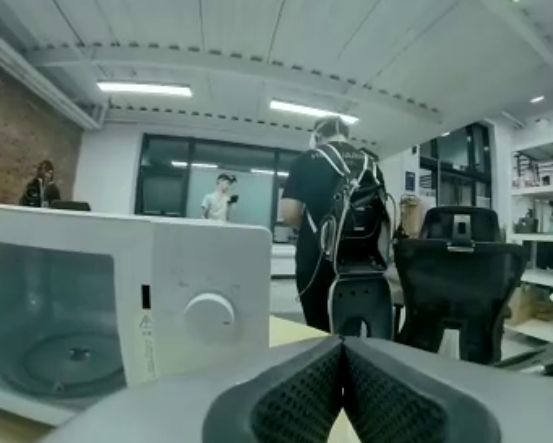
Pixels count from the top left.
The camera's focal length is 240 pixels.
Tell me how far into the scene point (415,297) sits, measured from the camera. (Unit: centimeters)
87.7 cm
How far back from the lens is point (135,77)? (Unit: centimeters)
316.4 cm
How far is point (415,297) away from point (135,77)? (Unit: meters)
4.224 m
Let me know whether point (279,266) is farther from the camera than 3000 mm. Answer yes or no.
yes
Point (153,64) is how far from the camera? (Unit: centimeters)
254.2 cm
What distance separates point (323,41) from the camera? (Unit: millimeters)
2198 mm
